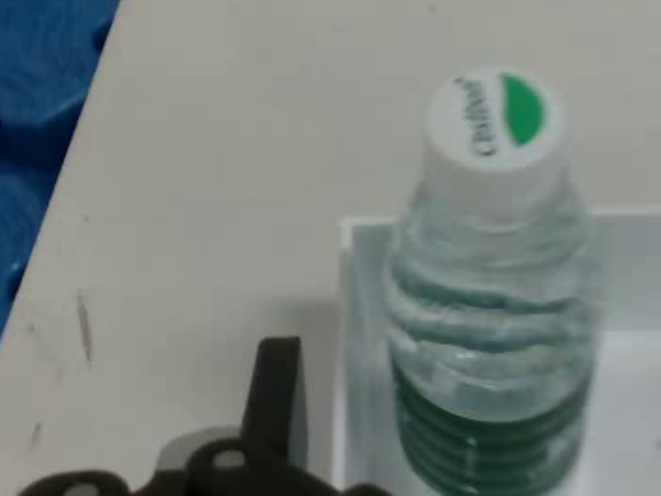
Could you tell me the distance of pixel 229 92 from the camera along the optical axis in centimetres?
54.5

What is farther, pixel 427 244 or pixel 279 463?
pixel 427 244

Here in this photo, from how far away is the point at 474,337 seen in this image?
1.016ft

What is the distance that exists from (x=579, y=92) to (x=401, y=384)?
9.19 inches

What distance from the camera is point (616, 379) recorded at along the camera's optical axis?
41.7 cm

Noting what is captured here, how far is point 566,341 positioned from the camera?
313 millimetres

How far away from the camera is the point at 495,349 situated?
0.310 m

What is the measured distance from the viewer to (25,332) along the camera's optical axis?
18.46 inches

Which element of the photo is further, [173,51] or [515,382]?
[173,51]

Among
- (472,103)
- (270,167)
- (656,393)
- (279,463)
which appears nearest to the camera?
(279,463)

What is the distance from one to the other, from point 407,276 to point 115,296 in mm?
195

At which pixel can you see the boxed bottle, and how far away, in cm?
(489, 319), 30.8 cm

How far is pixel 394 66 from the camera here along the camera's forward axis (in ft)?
1.785

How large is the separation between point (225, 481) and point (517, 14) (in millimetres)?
459

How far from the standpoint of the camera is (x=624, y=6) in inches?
21.73

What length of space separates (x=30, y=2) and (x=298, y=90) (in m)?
0.203

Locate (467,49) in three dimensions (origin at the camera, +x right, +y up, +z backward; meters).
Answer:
(0.066, 0.096, -0.546)

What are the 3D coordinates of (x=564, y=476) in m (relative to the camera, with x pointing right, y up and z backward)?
(0.075, -0.073, -0.362)
